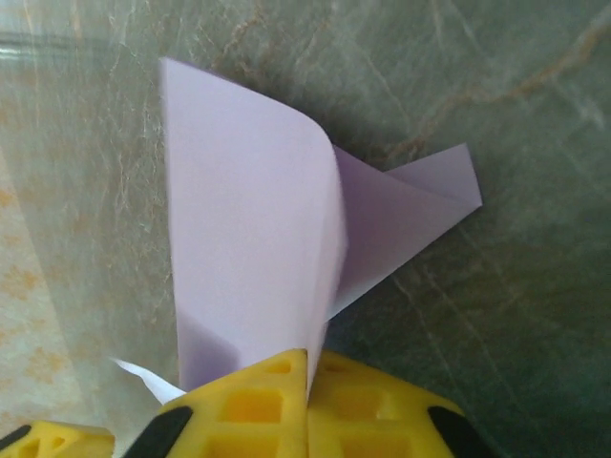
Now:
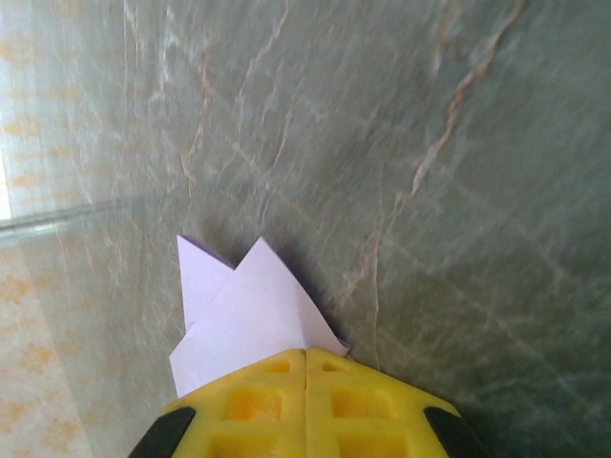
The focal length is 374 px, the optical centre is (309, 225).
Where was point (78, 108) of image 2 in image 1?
out of view
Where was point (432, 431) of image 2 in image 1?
on the gripper
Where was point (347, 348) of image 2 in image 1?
moved
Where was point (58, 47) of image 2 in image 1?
out of view
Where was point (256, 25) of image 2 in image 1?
out of view
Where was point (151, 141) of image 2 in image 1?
out of view
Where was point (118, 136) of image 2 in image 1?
out of view
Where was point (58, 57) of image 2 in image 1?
out of view
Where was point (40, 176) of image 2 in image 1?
out of view
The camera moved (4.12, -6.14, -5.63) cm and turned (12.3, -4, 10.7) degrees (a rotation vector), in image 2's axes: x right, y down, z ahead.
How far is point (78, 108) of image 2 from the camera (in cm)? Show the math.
Same point in image 1: out of view, so can't triangulate
Depth ~ 19.7 cm
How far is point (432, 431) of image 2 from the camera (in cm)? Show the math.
Same point in image 1: it moves with the camera, so can't triangulate
Depth ~ 5.8 cm
